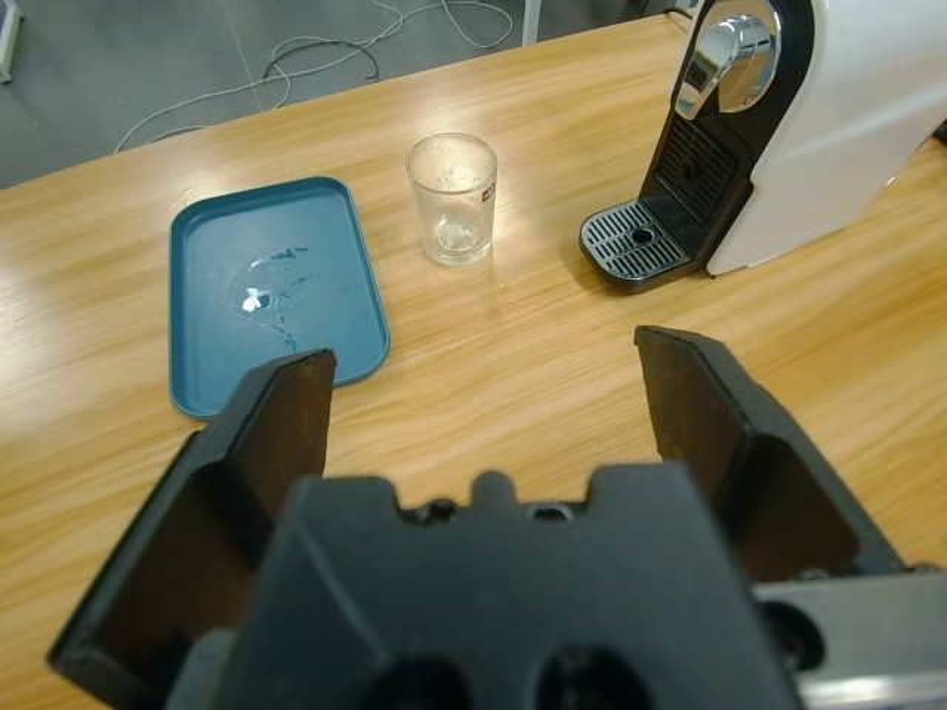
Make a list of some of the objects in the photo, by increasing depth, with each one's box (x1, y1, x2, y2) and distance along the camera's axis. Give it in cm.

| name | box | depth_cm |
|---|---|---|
| white coffee machine | [580, 0, 947, 290] | 25.9 |
| clear glass cup | [407, 133, 497, 265] | 37.3 |
| blue tray | [169, 178, 391, 417] | 39.7 |

